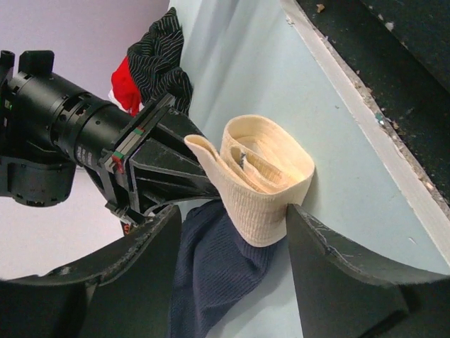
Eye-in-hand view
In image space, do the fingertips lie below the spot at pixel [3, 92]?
Yes.
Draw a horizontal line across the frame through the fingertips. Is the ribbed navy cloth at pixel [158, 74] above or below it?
The ribbed navy cloth at pixel [158, 74] appears above the fingertips in the frame.
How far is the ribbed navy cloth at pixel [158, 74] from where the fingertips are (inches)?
It measures 11.2in.
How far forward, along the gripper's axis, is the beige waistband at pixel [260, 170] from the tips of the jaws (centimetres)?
2.7cm in the pointing direction.
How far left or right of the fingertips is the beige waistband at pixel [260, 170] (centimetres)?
1.5cm right, approximately.
